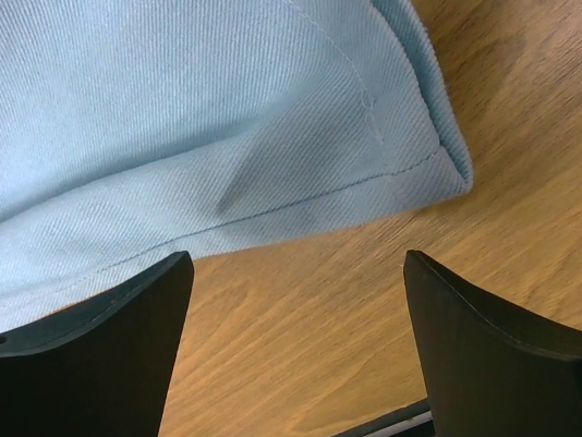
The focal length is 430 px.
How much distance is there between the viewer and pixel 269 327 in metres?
0.220

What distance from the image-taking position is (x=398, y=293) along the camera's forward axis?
18.5 cm

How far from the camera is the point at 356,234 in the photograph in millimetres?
172

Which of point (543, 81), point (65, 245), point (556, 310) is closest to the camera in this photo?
point (543, 81)

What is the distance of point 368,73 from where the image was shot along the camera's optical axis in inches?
5.04

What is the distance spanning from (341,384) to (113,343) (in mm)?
166

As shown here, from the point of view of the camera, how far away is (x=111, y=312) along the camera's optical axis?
0.313ft

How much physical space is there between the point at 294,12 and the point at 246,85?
30 millimetres

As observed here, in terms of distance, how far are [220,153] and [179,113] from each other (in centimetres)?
2.2

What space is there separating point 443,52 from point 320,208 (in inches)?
2.57

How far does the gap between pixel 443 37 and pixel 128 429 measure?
0.133 meters

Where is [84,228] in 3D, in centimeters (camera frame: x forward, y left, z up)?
(18.2, 8.6, -0.4)

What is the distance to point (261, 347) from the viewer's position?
9.14 inches

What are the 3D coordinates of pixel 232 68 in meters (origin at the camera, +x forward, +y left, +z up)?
(0.145, 0.020, 0.051)

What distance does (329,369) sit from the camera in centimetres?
22.9

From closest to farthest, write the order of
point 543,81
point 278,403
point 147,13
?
point 543,81 < point 147,13 < point 278,403

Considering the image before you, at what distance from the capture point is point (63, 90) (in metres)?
0.168

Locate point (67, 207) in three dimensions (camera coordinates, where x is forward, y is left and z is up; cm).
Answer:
(18.1, 9.2, 0.5)

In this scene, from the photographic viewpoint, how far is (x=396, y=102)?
126 mm

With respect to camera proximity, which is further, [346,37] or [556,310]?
[556,310]

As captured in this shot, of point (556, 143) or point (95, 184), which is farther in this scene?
point (95, 184)

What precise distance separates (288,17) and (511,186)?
0.093 meters

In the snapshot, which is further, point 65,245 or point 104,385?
point 65,245
